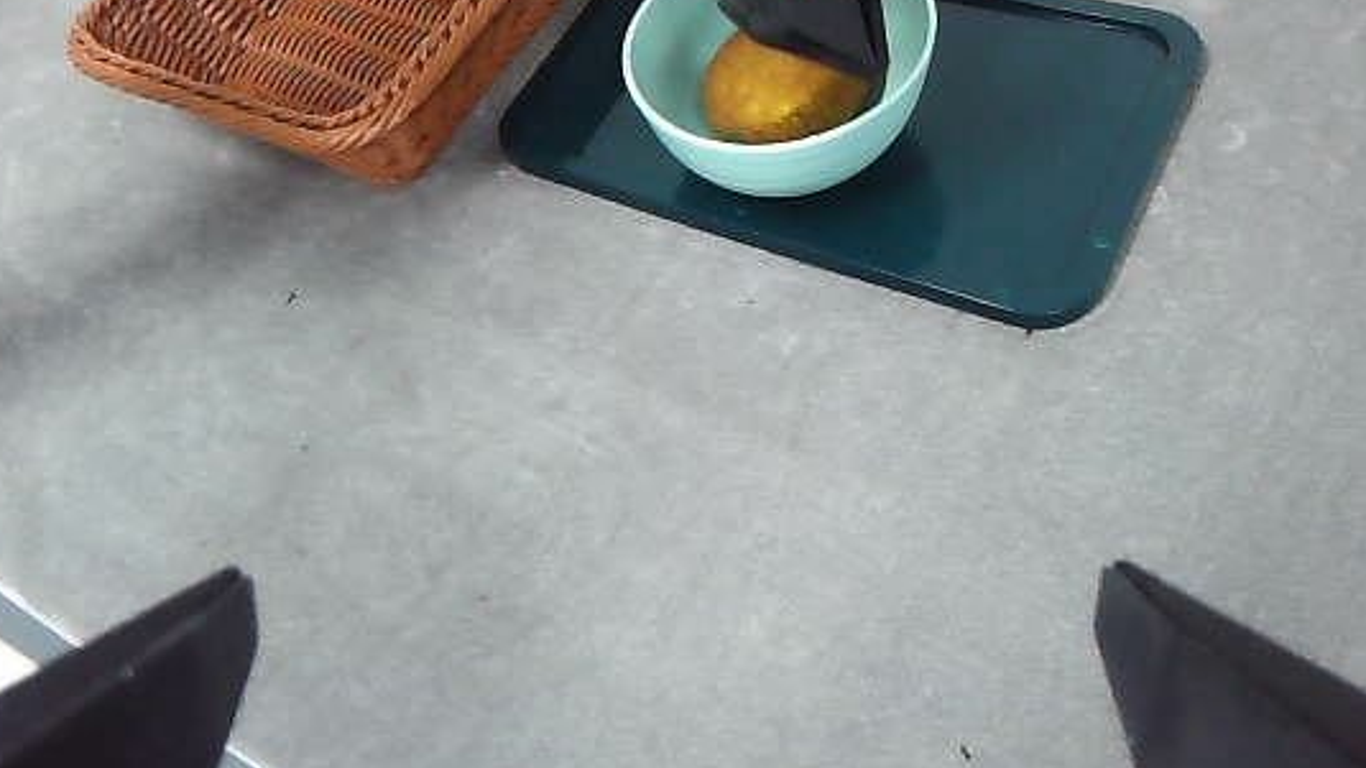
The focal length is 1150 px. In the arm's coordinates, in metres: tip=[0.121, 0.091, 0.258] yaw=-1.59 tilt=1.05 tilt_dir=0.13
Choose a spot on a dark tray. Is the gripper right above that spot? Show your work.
Dark tray: pixel (999, 213)
Going straight down, the gripper lands: below the picture
Offset right in the picture ≈ 0.069 m
Offset up in the picture ≈ 0.252 m
Picture right, in the arm's axes = (cos(yaw), sin(yaw)) = (cos(-1.59), sin(-1.59)) = (-0.019, -1.000)
Picture up, in the arm's axes = (-sin(yaw), cos(yaw)) = (1.000, -0.019)
Move = offset right * picture right + offset up * picture up = 0.069 * (-0.019, -1.000) + 0.252 * (1.000, -0.019) = (0.251, -0.074) m
New position = tip + move = (0.121, 0.091) + (0.251, -0.074) = (0.372, 0.017) m
Length of the move = sqrt(0.251^2 + (-0.074)^2) = 0.262 m
Lined up (within 0.02 m)? 0.262 >= 0.02, so no
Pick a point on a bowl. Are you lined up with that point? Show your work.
Bowl: pixel (675, 34)
Going straight down, the gripper lands: below the picture
Offset right in the picture ≈ -0.045 m
Offset up in the picture ≈ 0.323 m
Picture right, in the arm's axes = (cos(yaw), sin(yaw)) = (cos(-1.59), sin(-1.59)) = (-0.019, -1.000)
Picture up, in the arm's axes = (-sin(yaw), cos(yaw)) = (1.000, -0.019)
Move = offset right * picture right + offset up * picture up = -0.045 * (-0.019, -1.000) + 0.323 * (1.000, -0.019) = (0.324, 0.039) m
New position = tip + move = (0.121, 0.091) + (0.324, 0.039) = (0.445, 0.130) m
Length of the move = sqrt(0.324^2 + 0.039^2) = 0.326 m
Lined up (within 0.02 m)? 0.326 >= 0.02, so no
